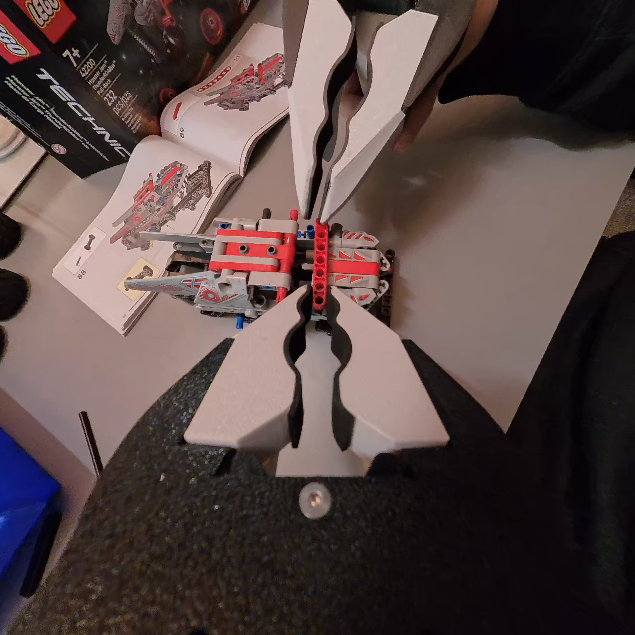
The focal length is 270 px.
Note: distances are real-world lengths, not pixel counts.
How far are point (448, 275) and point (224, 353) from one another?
19.2 cm

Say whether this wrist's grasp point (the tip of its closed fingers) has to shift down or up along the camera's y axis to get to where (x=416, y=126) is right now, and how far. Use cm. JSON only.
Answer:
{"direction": "up", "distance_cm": 10.1}

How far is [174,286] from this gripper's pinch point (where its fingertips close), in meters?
0.093

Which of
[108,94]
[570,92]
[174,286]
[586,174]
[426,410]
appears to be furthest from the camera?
[108,94]

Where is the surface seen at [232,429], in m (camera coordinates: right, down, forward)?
(-0.021, 0.028, 0.066)

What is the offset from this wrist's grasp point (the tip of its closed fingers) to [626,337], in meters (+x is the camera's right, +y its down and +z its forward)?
(0.200, 0.027, 0.020)

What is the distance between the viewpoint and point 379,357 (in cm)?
8.9

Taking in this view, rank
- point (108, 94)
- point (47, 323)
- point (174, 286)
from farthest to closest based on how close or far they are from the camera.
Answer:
point (47, 323) > point (108, 94) > point (174, 286)

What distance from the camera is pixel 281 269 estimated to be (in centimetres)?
14.4

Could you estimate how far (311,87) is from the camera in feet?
0.446

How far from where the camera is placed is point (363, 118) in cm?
13.3

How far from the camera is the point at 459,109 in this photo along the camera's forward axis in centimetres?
25.2

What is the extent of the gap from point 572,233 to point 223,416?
0.277 metres

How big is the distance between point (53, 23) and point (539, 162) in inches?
15.88

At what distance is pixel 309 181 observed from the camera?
0.470 feet

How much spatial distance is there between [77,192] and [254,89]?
0.239 meters

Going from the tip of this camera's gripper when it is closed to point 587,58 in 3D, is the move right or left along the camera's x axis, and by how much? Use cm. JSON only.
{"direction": "right", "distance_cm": 17.4}

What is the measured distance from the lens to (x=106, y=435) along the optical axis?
0.764 ft

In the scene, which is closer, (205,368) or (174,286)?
(205,368)

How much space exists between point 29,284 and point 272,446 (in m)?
0.383

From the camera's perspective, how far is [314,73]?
13.5 cm

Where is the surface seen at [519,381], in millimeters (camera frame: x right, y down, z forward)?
(143, 45, 189)

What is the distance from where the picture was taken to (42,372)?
26.1 centimetres

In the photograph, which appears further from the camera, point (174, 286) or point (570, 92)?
point (570, 92)

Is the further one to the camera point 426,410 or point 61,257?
point 61,257

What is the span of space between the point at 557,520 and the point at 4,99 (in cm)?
54.2

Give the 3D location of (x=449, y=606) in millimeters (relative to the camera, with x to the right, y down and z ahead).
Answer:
(19, 42, 39)
